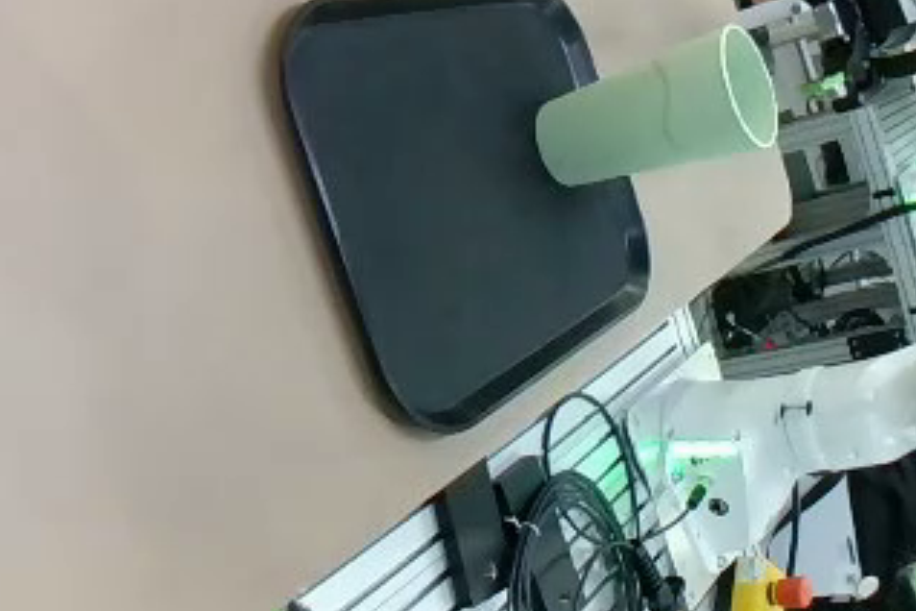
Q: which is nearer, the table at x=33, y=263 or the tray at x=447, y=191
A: The table.
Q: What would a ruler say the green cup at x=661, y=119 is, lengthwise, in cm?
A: Roughly 17 centimeters.
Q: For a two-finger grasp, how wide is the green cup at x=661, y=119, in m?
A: Roughly 0.07 meters.
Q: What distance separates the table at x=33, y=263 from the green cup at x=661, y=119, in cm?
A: Roughly 43 centimeters.
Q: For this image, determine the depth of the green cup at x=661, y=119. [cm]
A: Roughly 70 centimeters.
